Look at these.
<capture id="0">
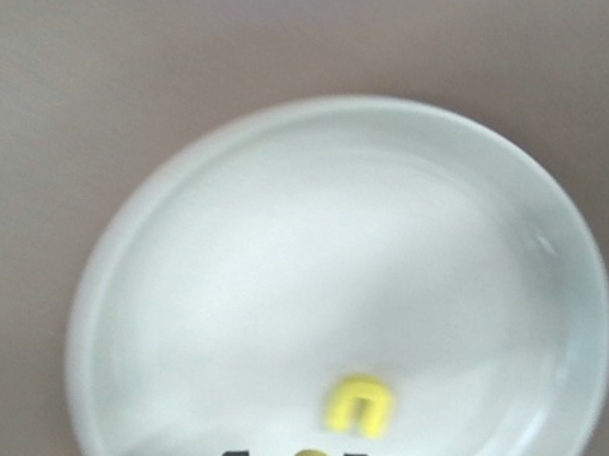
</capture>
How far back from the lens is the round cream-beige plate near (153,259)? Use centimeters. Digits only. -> 20.5
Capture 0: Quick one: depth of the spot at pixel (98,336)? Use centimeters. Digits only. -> 20.2
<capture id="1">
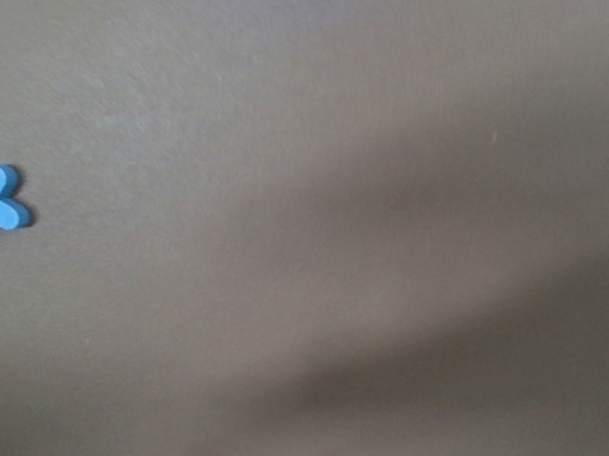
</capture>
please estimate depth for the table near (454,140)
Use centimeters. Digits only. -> 19.9
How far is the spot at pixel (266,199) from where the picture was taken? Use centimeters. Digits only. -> 20.6
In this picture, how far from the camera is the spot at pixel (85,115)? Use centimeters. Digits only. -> 20.7
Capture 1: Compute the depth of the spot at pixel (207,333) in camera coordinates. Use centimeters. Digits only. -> 21.4
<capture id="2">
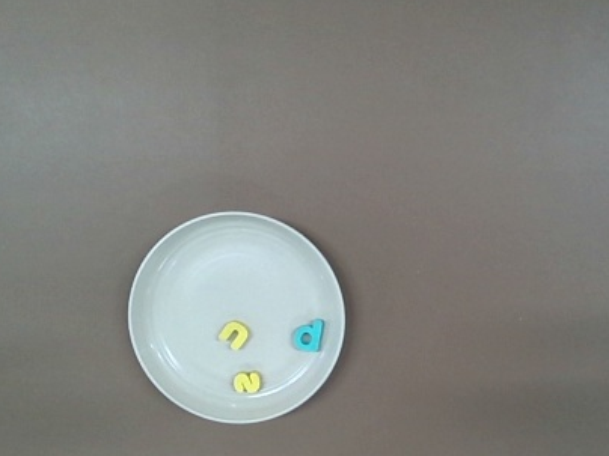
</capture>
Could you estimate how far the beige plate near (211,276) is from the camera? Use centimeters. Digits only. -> 54.9
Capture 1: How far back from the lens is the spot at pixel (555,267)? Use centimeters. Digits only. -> 20.3
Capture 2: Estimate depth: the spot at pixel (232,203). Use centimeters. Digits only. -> 55.1
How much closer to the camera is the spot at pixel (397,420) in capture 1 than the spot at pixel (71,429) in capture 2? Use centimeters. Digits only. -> 36.0
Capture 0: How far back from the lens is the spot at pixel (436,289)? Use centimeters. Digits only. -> 22.2
